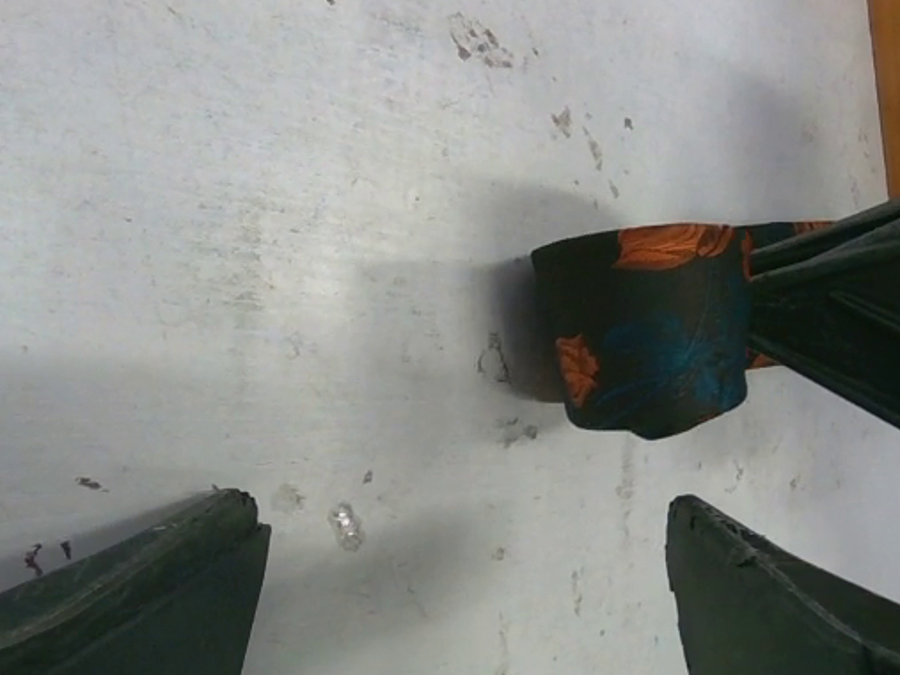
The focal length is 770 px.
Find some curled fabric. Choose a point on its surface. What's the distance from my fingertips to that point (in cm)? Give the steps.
Where the fingertips would meet: pixel (459, 507), depth ≈ 14.9 cm
Curled fabric: pixel (643, 295), depth ≈ 17.2 cm
Ahead = object depth − fingertip depth = 17.2 − 14.9 = 2.3 cm
Right of the fingertips ≈ 4.0 cm
Down from the fingertips ≈ -4.5 cm
Distance = √(ahead² + right² + down²) = √(2.3² + 4.0² + (-4.5)²) = 6.4 cm
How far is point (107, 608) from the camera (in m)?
0.090
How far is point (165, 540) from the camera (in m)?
0.112
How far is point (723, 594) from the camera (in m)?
0.112
